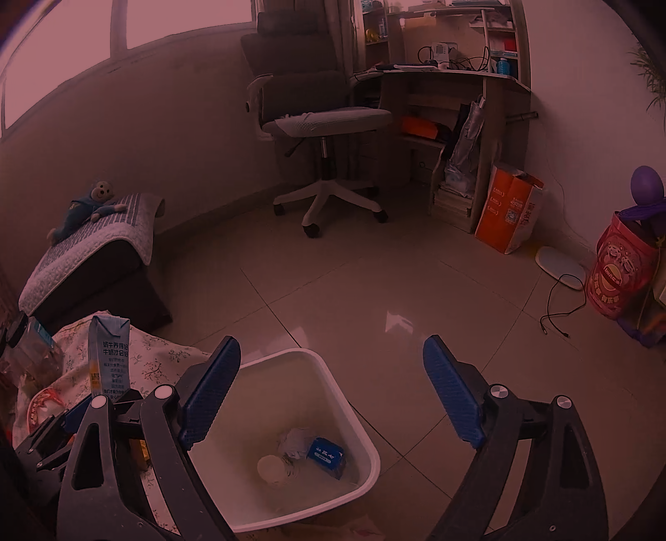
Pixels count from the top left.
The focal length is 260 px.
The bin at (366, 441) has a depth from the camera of 232 mm.
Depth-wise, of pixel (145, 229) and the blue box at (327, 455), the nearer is the blue box at (327, 455).
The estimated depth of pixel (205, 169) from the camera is 1101 mm.
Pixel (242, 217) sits 1295 mm from the camera.
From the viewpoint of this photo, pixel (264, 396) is 352 mm away.
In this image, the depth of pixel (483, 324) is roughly 643 mm.
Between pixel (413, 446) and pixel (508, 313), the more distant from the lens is pixel (508, 313).
